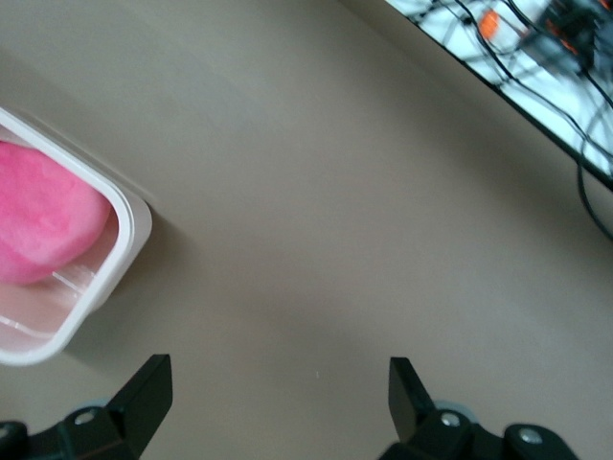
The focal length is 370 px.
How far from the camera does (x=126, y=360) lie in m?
0.558

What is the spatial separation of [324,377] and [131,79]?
52.8 centimetres

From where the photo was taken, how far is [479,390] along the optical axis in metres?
0.590

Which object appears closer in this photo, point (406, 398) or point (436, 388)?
point (406, 398)

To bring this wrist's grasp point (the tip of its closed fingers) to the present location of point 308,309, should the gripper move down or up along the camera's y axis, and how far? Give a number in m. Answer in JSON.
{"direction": "down", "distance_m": 0.059}

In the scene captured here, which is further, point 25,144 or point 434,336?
point 434,336

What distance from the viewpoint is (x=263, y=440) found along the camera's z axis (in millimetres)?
577

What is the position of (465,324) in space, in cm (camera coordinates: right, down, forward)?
(24.6, 14.6, 58.1)

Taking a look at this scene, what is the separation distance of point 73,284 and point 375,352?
462 mm

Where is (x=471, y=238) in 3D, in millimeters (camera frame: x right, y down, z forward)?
(252, 10, 572)

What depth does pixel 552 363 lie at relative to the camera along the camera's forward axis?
1.945 feet

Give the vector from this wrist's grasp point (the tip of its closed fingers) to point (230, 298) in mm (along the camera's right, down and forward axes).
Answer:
(-108, 41, 396)

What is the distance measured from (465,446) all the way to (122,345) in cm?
57.4

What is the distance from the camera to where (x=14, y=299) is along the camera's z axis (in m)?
0.487

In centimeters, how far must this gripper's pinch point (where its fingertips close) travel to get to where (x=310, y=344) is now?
42.3

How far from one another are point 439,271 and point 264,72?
1.307ft

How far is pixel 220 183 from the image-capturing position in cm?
54.7

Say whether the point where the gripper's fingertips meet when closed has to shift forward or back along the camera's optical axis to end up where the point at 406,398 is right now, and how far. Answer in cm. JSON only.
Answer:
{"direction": "back", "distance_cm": 4.4}

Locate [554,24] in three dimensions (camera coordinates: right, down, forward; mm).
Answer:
(364, -308, 546)

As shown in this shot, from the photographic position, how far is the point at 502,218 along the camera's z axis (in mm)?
572

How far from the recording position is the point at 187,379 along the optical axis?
56.5 cm

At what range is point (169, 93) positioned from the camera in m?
0.534

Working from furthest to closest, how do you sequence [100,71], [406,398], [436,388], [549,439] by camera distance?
[436,388] → [100,71] → [406,398] → [549,439]

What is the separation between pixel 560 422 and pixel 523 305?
0.682 feet

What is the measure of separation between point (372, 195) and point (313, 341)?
0.792 ft

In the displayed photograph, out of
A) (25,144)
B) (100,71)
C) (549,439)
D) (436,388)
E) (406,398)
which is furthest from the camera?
(436,388)

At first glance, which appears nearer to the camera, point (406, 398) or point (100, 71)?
point (406, 398)
